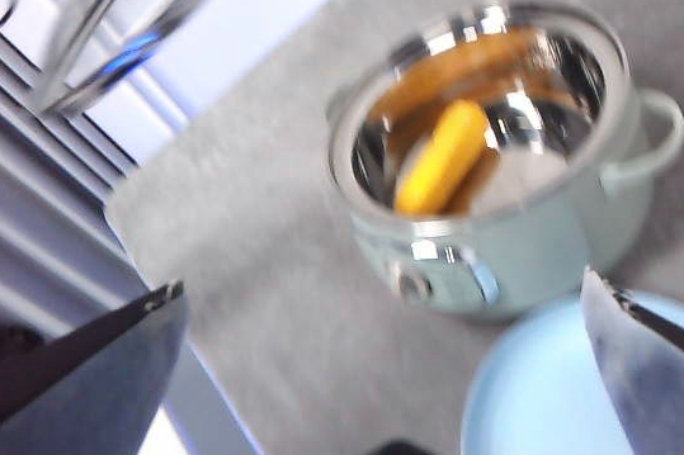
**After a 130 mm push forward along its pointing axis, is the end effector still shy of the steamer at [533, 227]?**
yes

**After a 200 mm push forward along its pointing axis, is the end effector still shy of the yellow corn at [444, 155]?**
yes

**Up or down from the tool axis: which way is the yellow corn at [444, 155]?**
down

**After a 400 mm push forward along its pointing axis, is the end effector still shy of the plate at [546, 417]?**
no

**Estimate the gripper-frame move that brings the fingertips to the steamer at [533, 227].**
0.093 m to the right, 0.087 m down and 0.219 m forward

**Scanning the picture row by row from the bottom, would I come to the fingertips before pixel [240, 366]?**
no

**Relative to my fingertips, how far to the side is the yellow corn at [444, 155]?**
0.047 m to the right

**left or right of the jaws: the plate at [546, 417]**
right

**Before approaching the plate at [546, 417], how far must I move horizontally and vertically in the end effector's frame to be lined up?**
0.108 m to the right and 0.220 m down

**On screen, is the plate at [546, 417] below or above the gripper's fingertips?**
below

